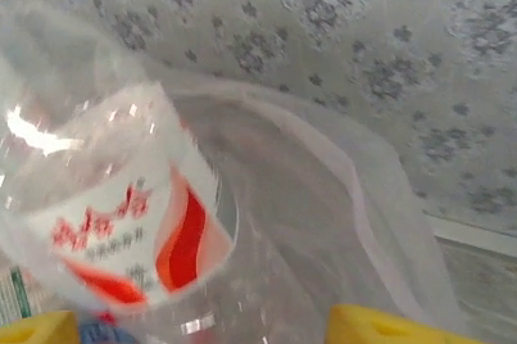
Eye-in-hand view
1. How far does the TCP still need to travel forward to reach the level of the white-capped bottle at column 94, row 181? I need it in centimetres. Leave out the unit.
5
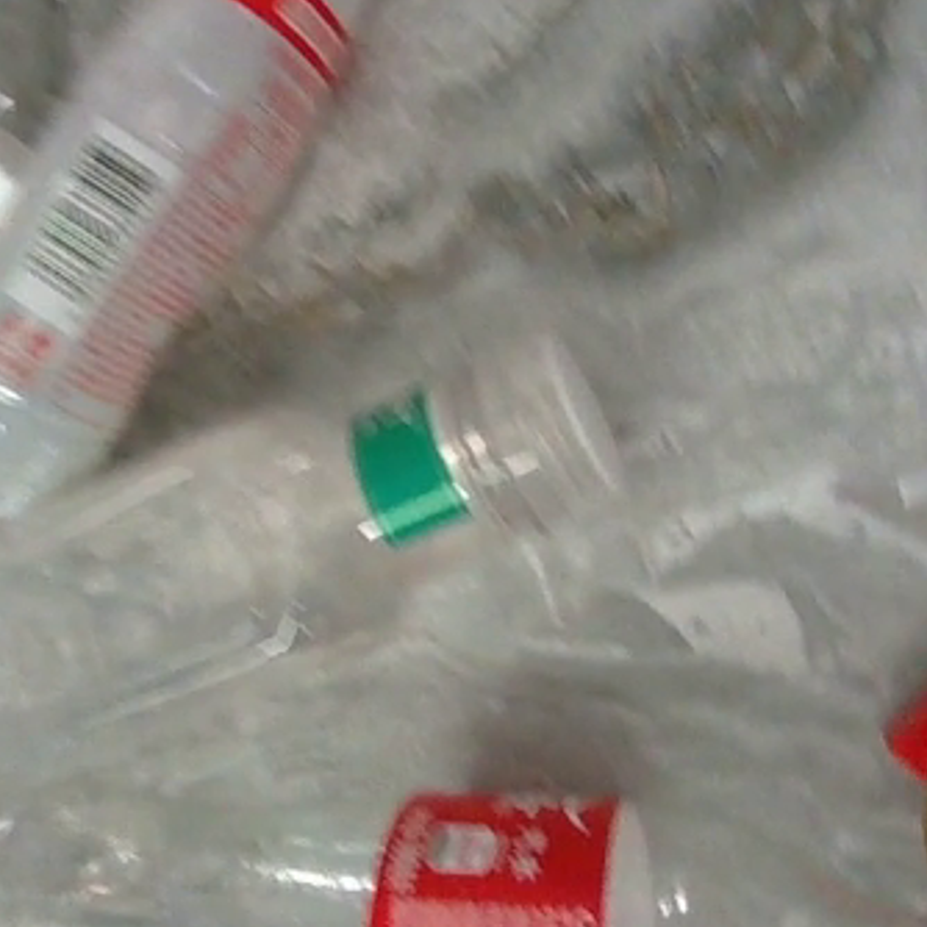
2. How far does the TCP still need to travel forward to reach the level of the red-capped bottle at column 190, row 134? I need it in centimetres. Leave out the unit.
18
